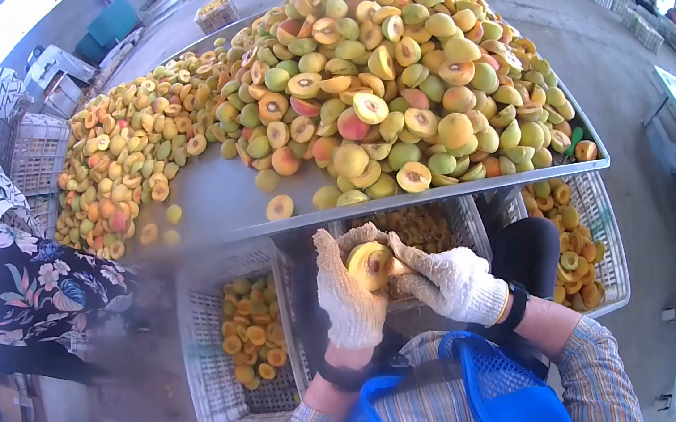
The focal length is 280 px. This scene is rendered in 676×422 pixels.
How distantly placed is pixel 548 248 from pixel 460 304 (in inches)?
11.08

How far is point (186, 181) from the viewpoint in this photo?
2.265ft

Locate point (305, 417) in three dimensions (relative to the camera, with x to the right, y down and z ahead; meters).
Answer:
(-0.042, 0.259, 0.272)

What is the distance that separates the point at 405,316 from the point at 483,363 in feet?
1.862

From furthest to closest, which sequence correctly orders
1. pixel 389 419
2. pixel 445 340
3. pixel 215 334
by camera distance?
pixel 215 334, pixel 445 340, pixel 389 419

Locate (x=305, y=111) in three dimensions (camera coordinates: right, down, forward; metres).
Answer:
(-0.065, -0.201, 0.524)

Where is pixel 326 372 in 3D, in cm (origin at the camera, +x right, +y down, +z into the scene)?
(-1.5, 19.3, 28.9)

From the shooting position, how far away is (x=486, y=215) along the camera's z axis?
2.545ft

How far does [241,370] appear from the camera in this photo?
765mm

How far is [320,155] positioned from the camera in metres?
0.556

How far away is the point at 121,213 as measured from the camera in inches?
25.37

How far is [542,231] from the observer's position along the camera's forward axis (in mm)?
406

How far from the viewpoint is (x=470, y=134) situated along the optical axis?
422 millimetres

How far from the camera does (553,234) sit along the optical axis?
0.399 metres

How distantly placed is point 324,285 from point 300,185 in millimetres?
368

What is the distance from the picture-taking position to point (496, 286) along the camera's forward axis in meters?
0.288

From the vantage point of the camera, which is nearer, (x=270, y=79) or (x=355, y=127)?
(x=355, y=127)

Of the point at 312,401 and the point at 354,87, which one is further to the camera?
the point at 354,87

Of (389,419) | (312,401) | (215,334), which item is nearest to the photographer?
(389,419)

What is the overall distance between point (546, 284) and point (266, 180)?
61.5cm

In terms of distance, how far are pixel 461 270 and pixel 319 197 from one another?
0.322 metres

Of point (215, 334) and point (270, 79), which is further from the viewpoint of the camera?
point (215, 334)

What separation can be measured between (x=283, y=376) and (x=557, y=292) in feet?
3.026
